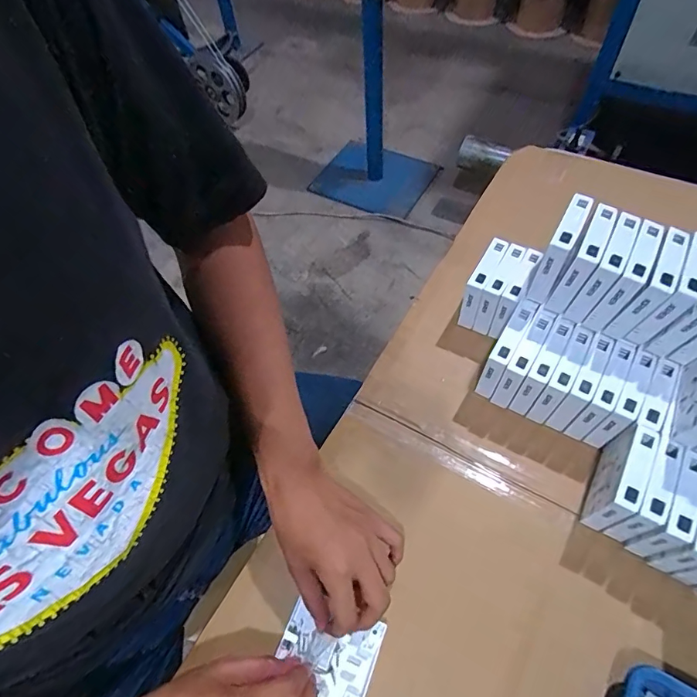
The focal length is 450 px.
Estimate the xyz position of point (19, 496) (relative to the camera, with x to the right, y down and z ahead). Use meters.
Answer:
(-0.167, 0.075, 0.229)

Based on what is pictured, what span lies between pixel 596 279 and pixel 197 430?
1.328ft

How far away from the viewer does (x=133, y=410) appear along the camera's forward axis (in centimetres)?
27.0

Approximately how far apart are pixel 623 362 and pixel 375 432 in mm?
280

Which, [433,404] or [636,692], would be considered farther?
[433,404]

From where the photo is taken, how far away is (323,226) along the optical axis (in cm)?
175.4

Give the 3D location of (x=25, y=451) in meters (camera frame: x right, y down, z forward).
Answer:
(-0.160, 0.051, 0.224)

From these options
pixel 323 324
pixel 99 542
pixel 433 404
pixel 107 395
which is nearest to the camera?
pixel 107 395

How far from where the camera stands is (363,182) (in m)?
1.949

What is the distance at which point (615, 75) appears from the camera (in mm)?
1472

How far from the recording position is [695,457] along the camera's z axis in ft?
1.366

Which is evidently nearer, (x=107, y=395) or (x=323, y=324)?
(x=107, y=395)

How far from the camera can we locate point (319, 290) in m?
1.600

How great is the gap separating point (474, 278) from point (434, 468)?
0.230 meters

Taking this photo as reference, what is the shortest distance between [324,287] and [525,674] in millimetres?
1322

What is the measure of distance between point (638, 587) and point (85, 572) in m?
0.476

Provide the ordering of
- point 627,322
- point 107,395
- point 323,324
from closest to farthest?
point 107,395 < point 627,322 < point 323,324

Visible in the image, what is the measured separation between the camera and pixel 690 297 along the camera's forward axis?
1.337ft

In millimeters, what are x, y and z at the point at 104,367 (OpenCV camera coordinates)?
(-131, 10, 242)

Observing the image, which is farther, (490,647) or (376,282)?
(376,282)

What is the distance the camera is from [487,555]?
0.464 m

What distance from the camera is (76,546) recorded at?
262mm

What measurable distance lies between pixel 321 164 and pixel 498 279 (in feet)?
5.548
